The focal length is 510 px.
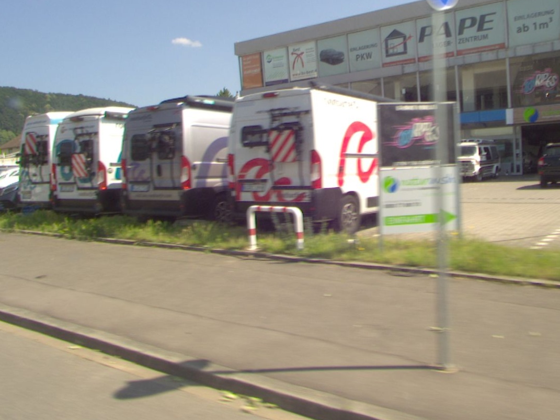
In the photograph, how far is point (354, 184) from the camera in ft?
29.3

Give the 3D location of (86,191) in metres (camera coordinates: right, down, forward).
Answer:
(-4.35, -0.42, 12.16)

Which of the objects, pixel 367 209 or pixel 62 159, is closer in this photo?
pixel 367 209

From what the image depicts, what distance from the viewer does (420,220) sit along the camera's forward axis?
22.7ft

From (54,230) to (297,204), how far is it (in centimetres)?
596

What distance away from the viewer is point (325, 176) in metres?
8.25

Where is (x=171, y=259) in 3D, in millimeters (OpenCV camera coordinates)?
(-1602, 702, 7950)

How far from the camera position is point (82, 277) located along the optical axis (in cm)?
722

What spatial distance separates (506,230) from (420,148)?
121 inches

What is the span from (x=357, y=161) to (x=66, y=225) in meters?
6.42

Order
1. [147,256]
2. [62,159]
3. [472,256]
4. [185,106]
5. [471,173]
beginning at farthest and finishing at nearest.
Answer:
[471,173] > [62,159] > [185,106] > [147,256] > [472,256]

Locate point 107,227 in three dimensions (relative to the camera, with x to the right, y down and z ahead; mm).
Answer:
(-3257, 302, 10272)

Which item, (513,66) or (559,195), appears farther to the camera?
(513,66)

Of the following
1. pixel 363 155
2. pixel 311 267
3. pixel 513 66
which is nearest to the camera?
pixel 311 267

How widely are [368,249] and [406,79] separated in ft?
101

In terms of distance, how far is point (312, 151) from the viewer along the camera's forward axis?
27.0ft

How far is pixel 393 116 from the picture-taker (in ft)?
22.1

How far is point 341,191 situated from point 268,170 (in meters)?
1.31

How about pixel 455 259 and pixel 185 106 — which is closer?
pixel 455 259

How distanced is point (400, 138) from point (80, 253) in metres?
5.57

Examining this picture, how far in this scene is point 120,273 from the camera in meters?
7.31

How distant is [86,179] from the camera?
12183 millimetres

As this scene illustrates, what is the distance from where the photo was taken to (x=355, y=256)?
6830 millimetres
